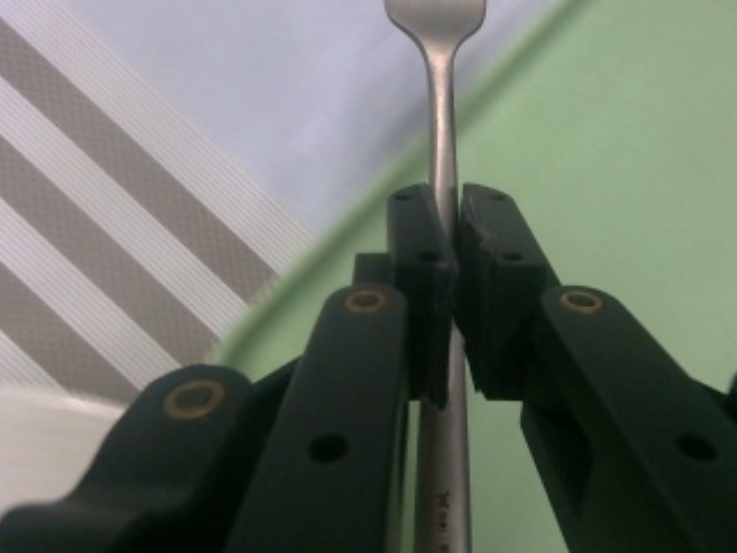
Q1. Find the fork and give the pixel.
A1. 445,139

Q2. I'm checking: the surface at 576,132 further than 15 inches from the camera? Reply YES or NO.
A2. NO

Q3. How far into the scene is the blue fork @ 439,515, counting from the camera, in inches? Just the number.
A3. no blue fork in this image

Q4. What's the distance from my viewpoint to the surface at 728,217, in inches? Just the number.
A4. 6.0

